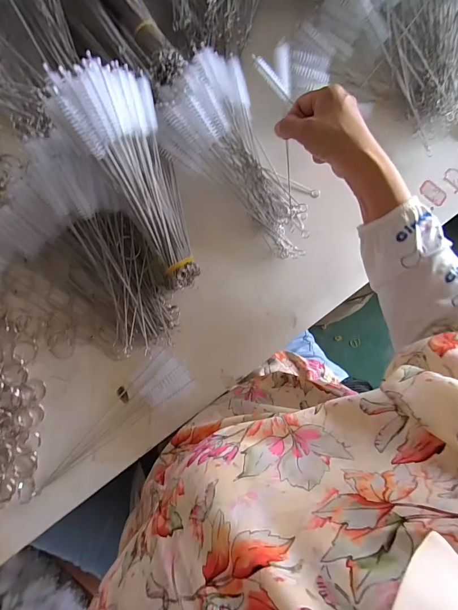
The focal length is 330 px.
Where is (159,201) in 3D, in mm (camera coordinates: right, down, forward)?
(-70, -103, 325)

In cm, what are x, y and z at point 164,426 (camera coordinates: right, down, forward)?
(-7.2, 13.6, 36.4)

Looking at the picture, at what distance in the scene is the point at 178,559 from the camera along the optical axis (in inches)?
7.90

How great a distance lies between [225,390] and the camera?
1.231ft

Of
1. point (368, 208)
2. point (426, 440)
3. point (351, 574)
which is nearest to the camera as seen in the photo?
point (351, 574)

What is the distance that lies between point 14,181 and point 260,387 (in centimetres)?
33.1

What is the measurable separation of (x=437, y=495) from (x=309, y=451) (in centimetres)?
8.2

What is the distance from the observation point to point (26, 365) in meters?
0.352

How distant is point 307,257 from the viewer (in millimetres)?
402

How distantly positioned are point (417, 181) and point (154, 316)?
38.7cm

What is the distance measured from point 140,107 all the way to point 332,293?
0.948ft

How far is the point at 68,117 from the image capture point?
0.866ft

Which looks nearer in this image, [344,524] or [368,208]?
[344,524]

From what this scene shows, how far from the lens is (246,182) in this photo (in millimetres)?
376

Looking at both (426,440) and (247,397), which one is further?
(247,397)

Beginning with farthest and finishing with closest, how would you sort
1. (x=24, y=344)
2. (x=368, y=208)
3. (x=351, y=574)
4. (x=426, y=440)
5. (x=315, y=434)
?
(x=24, y=344) → (x=368, y=208) → (x=315, y=434) → (x=426, y=440) → (x=351, y=574)

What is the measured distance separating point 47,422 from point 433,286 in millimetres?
410

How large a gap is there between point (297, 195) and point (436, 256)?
0.186 metres

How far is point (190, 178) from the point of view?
0.358 metres

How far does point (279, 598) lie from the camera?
14.2 cm

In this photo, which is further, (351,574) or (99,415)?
(99,415)

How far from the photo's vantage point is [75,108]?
26.4cm

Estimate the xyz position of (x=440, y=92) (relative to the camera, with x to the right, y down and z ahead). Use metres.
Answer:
(0.265, -0.266, 0.408)
